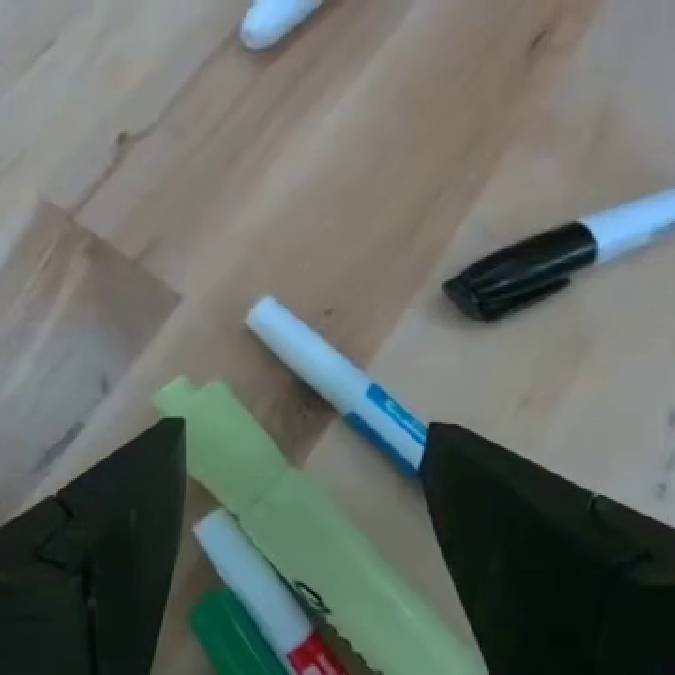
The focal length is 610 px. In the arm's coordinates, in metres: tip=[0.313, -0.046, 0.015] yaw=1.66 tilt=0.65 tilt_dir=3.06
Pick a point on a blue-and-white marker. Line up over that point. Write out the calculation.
Blue-and-white marker: pixel (342, 383)
Going straight down, the gripper lands at: (289, 459)
Gap right in the image: about 0.010 m
Gap up in the image: about 0.016 m
Image right, in the arm's axes = (cos(yaw), sin(yaw)) = (cos(1.66), sin(1.66)) = (-0.089, 0.996)
Image up, in the arm's axes = (-sin(yaw), cos(yaw)) = (-0.996, -0.089)
Move = gap right * image right + gap up * image up = 0.010 * (-0.089, 0.996) + 0.016 * (-0.996, -0.089) = (-0.017, 0.009) m
Goal = tip + move = (0.313, -0.046) + (-0.017, 0.009) = (0.296, -0.037) m
Length of the move = sqrt((-0.017)^2 + 0.009^2) = 0.019 m
Lined up before the move (within 0.02 m)? 0.019 < 0.02, so yes
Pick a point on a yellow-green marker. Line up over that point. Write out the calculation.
Yellow-green marker: pixel (295, 544)
Going straight down, the gripper lands at: (289, 459)
Gap right in the image: about 0.000 m
Gap up in the image: about -0.017 m
Image right, in the arm's axes = (cos(yaw), sin(yaw)) = (cos(1.66), sin(1.66)) = (-0.089, 0.996)
Image up, in the arm's axes = (-sin(yaw), cos(yaw)) = (-0.996, -0.089)
Move = gap right * image right + gap up * image up = 0.000 * (-0.089, 0.996) + (-0.017) * (-0.996, -0.089) = (0.017, 0.002) m
Goal = tip + move = (0.313, -0.046) + (0.017, 0.002) = (0.330, -0.044) m
Length of the move = sqrt(0.017^2 + 0.002^2) = 0.017 m
Lined up before the move (within 0.02 m)? 0.017 < 0.02, so yes
